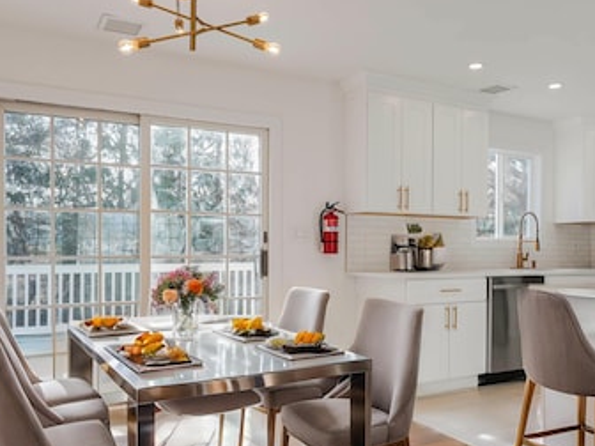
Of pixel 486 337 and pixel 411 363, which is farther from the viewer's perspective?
pixel 486 337

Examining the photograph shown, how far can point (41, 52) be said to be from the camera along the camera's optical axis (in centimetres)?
387

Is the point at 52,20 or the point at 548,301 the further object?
the point at 52,20

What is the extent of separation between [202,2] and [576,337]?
2.65 meters

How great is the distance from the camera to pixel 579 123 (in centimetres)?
608

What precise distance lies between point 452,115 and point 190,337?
349 centimetres

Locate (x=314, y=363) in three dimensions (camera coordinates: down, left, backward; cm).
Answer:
(51, -6, -202)

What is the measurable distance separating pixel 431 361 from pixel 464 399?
390 millimetres

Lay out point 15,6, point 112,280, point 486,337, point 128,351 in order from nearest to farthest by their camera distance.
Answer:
1. point 128,351
2. point 15,6
3. point 112,280
4. point 486,337

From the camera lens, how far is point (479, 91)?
5.19 metres

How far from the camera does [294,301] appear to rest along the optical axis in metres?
3.44

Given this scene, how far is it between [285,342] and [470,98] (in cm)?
372

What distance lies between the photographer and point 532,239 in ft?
20.4

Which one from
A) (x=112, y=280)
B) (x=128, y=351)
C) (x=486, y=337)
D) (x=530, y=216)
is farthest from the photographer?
(x=530, y=216)

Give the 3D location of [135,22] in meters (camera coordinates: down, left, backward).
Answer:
(-1.24, 1.00, -3.65)

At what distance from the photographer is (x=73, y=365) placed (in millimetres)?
3085

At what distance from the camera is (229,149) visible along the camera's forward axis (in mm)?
4593

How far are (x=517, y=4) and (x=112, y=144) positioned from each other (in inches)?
111

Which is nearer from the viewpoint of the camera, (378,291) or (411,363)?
(411,363)

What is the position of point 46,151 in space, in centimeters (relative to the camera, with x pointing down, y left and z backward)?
(-48, 170, -397)

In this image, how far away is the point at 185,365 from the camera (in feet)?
6.55

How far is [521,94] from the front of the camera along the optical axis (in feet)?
17.3

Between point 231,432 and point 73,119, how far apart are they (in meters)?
2.39
